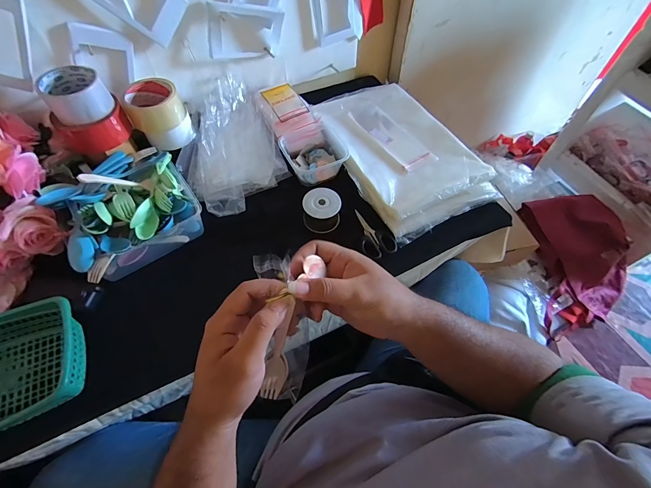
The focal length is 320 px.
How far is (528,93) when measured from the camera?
144.6 cm

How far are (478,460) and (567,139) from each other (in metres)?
1.374

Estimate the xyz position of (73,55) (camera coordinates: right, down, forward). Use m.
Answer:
(-0.421, -0.315, 0.536)

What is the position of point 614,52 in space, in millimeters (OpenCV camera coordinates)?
(1172, -778, 1298)

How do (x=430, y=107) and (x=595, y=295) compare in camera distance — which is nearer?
(x=595, y=295)

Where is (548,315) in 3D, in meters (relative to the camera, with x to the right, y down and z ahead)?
(0.724, 0.231, 1.040)

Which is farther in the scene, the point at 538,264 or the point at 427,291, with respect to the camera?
the point at 538,264

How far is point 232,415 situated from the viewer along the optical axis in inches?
10.40

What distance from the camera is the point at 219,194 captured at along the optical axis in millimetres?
606

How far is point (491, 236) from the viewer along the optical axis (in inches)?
29.35

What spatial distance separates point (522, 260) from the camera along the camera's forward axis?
1.065 meters

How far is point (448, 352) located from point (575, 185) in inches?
49.67

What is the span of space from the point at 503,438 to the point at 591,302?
1134 mm

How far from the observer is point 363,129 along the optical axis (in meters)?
0.691

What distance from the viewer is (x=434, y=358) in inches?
13.54

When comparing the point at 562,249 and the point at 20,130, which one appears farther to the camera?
the point at 562,249

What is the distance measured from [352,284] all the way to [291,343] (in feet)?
1.169

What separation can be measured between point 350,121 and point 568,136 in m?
1.008

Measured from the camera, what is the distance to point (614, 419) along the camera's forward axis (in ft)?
0.844

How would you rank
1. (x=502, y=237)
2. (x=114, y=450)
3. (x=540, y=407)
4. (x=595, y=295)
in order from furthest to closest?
(x=595, y=295) → (x=502, y=237) → (x=114, y=450) → (x=540, y=407)

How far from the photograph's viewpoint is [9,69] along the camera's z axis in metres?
0.524

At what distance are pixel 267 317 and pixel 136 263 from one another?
0.388 meters

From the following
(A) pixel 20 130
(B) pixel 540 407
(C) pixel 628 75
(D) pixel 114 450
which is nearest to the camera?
(B) pixel 540 407
